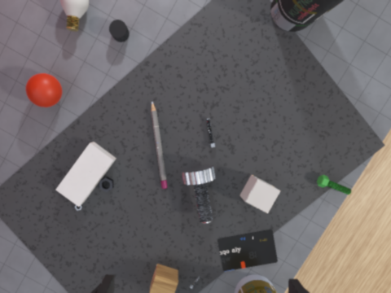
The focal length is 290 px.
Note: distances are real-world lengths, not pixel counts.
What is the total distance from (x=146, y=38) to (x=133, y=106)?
0.10m

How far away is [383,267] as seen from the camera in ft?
3.74

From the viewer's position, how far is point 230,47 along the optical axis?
0.43 meters

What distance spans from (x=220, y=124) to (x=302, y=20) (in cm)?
17.1

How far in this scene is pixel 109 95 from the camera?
16.72 inches

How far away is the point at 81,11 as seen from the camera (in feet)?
1.28

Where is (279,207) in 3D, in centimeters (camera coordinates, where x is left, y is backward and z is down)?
(-12.7, -45.7, 9.4)

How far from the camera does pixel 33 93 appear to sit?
1.227 ft

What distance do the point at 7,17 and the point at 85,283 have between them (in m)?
0.42

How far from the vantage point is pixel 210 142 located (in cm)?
43.6

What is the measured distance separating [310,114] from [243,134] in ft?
0.34

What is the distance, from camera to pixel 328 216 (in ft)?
1.52

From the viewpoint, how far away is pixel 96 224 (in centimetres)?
44.1

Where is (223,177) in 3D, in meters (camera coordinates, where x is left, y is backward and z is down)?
(-0.042, -0.447, 0.046)

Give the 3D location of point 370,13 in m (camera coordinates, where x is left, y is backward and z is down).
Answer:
(-0.251, -0.440, -0.192)

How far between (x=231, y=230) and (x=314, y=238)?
130 millimetres

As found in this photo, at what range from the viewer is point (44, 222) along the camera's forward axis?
1.429ft
